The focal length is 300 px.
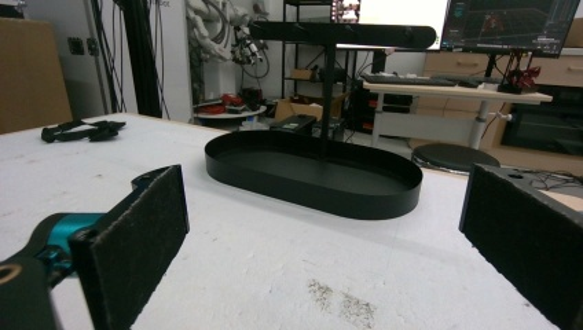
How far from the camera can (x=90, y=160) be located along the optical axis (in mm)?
439

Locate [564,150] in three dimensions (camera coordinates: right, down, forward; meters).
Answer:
(1.938, -0.098, 2.105)

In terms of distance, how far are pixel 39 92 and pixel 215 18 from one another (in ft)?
5.51

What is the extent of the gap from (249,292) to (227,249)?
54mm

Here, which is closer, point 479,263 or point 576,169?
point 479,263

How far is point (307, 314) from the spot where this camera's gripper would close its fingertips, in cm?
12.9

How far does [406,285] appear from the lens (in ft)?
0.75

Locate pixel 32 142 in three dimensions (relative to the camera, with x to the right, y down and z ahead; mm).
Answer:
(-439, -38, 503)

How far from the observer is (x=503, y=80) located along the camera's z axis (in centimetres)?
138.7

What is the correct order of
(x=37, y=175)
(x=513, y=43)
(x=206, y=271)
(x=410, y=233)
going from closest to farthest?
(x=206, y=271), (x=410, y=233), (x=37, y=175), (x=513, y=43)

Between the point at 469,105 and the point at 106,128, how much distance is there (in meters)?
2.38

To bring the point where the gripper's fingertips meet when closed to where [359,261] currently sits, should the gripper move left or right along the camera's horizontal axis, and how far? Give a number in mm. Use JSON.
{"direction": "right", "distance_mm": 49}

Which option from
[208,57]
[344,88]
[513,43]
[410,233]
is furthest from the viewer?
[344,88]

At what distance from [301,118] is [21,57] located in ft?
4.80

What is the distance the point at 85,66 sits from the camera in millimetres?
1832

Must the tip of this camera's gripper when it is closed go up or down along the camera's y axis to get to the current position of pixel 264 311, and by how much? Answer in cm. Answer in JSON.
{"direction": "down", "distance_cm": 9.3}

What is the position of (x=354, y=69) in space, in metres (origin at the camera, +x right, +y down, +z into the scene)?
(0.645, -0.976, 3.065)

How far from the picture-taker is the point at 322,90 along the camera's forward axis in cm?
329.4

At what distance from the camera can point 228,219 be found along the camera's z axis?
1.000 ft

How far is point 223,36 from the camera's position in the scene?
9.148ft

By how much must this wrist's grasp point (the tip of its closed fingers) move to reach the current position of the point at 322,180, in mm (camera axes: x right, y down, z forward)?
(33, 15, 288)

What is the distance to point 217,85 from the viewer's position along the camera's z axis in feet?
9.82

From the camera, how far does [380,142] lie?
106.80 inches

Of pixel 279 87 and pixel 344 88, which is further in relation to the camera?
pixel 279 87

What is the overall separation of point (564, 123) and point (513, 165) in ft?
1.34

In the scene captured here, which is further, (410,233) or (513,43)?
(513,43)

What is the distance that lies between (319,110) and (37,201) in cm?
242.6
